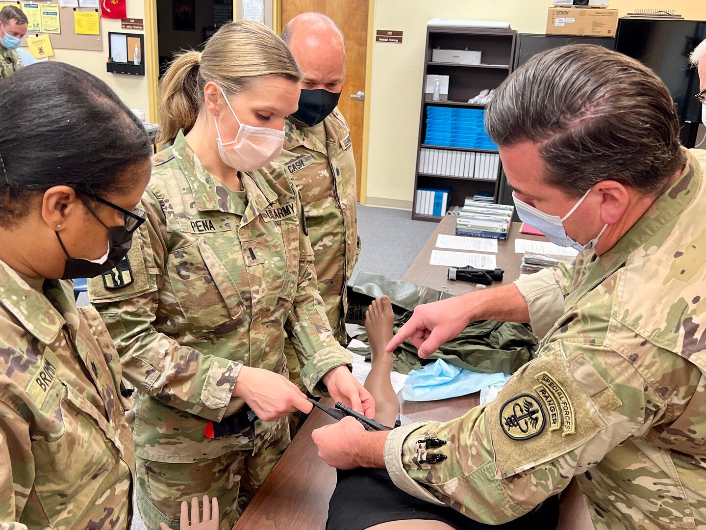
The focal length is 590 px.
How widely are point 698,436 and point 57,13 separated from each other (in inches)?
293

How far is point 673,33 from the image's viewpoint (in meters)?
4.80

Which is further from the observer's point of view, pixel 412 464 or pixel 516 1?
pixel 516 1

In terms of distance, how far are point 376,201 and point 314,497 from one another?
17.4 ft

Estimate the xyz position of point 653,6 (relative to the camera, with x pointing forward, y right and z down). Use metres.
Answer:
(5.24, 2.69, -2.31)

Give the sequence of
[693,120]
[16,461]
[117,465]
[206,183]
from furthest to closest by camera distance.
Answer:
[693,120]
[206,183]
[117,465]
[16,461]

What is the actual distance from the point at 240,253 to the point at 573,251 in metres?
2.01

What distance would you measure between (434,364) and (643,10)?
15.9 ft

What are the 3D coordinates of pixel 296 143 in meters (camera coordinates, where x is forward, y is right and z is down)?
(2.04, -0.20, -0.42)

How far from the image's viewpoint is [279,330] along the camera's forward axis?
1521 millimetres

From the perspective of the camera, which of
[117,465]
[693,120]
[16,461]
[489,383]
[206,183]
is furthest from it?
[693,120]

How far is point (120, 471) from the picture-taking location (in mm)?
1009

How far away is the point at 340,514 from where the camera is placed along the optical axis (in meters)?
1.19

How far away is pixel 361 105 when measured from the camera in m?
6.35

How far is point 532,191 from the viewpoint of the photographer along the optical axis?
1019 millimetres

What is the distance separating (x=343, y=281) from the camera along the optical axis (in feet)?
7.20

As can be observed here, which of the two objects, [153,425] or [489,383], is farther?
[489,383]

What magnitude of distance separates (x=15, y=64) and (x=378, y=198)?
3.60 metres

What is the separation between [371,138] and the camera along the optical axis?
6301 mm

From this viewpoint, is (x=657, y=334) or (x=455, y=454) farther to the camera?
(x=455, y=454)

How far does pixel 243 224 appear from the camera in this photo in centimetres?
139

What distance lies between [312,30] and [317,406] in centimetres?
129

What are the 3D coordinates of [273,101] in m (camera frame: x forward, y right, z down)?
(1.39, -0.19, -0.39)
